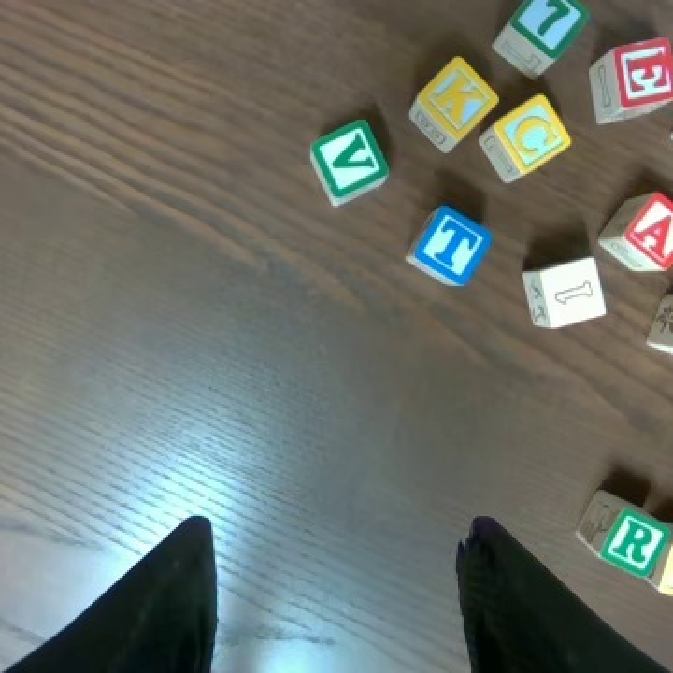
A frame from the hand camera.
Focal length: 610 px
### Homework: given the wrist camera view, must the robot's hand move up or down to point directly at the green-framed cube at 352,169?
Up

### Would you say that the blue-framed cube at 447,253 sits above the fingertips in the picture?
Yes

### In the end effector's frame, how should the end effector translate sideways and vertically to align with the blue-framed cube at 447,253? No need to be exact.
2 inches to the right; 1 inch down

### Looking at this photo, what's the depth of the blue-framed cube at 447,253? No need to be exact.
Approx. 12 inches

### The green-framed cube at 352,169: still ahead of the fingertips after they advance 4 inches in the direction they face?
Yes

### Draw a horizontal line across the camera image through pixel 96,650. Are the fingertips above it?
Yes

